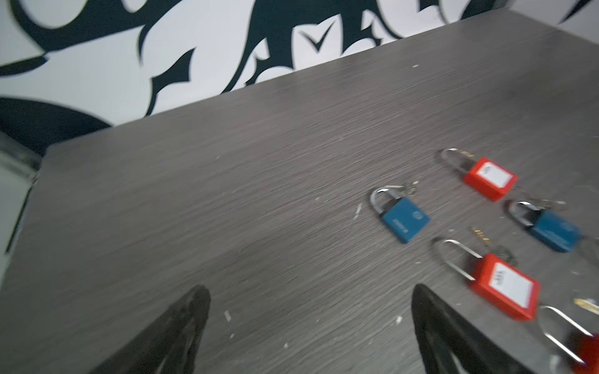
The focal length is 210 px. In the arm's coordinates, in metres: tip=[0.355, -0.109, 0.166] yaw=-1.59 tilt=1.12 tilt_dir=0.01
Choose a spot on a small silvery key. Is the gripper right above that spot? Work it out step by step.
Small silvery key: at (409, 187)
Spot straight below the gripper: (315, 326)
Error right in the picture ≈ 0.137 m
Error up in the picture ≈ 0.151 m
Picture right, in the arm's axes = (cos(yaw), sin(yaw)) = (cos(-1.59), sin(-1.59)) = (-0.019, -1.000)
Picture up, in the arm's axes = (-sin(yaw), cos(yaw)) = (1.000, -0.019)
Move = error right × picture right + error up × picture up = 0.137 × (-0.019, -1.000) + 0.151 × (1.000, -0.019) = (0.148, -0.140) m
New position = tip + move = (0.355, -0.109) + (0.148, -0.140) = (0.503, -0.249) m
Distance to move = √(0.148² + (-0.140)²) = 0.204 m
Lined up (within 0.02 m)? 0.204 ≥ 0.02, so no
